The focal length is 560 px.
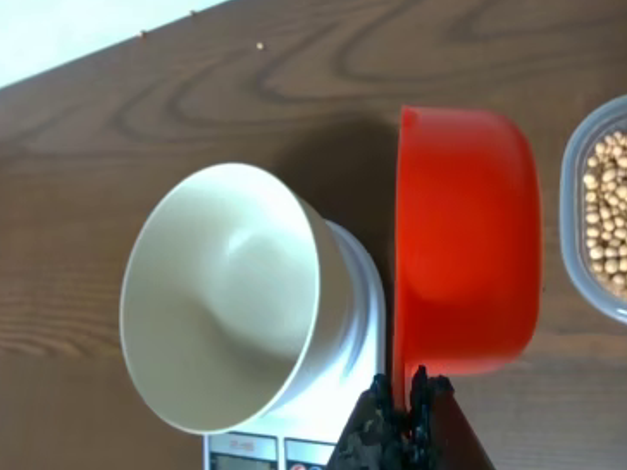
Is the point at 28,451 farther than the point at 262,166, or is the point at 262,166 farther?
the point at 28,451

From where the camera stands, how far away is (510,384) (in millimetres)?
336

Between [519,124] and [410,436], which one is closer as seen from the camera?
[410,436]

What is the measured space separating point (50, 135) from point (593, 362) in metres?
0.654

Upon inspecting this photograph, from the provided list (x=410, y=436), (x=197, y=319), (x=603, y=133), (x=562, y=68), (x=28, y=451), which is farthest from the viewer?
(x=28, y=451)

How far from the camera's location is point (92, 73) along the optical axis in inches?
27.15

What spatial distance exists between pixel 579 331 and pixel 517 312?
260 millimetres

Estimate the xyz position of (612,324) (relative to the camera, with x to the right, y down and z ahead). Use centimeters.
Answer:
(17.5, 5.3, 30.7)

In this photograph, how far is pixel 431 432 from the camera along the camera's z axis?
73 mm

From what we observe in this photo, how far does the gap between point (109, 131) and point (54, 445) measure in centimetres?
32.7

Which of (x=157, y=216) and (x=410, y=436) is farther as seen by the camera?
(x=157, y=216)

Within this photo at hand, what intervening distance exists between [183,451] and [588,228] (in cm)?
37.8

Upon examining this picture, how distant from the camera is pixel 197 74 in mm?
576

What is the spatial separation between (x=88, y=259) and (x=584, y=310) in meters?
0.495

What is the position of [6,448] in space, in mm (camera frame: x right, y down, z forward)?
(-320, 225, 636)

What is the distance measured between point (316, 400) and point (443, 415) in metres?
0.321

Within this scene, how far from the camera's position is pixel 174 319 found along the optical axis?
42.2 cm

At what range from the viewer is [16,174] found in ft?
2.432

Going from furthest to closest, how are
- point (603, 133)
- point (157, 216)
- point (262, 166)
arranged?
point (262, 166) → point (157, 216) → point (603, 133)

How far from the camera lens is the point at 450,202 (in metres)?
0.093

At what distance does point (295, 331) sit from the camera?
0.397 meters

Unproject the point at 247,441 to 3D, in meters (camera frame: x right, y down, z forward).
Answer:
(-0.047, 0.153, 0.424)

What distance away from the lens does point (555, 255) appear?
0.334 m
